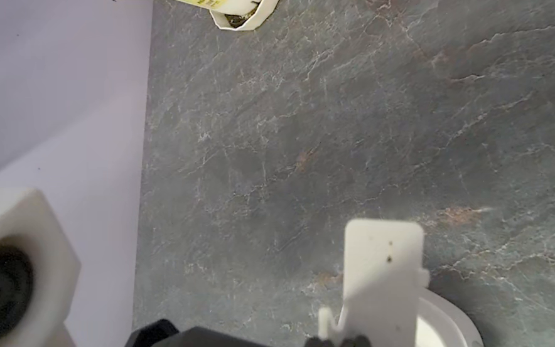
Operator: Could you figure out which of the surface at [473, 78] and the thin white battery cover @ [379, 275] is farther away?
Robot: the surface at [473, 78]
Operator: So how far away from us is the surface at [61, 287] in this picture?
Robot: 3.9 in
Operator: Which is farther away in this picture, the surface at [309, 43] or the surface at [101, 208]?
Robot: the surface at [101, 208]
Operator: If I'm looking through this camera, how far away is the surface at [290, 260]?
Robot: 15.8 in
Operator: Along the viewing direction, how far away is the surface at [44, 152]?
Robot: 27.1 in
